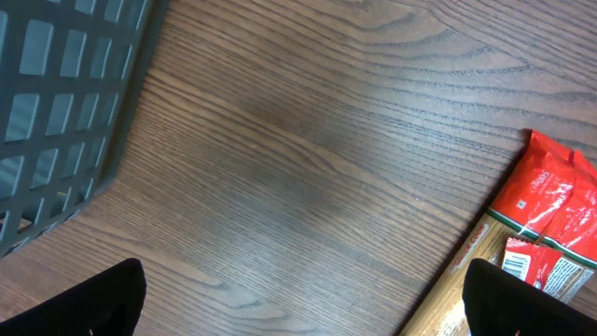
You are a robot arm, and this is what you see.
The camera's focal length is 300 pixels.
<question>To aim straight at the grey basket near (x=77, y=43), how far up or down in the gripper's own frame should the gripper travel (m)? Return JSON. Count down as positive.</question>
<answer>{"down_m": -0.062}</answer>
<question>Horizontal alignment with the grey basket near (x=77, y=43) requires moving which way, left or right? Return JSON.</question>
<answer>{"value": "left"}</answer>
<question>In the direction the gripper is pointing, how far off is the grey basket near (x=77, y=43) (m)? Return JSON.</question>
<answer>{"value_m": 0.109}</answer>
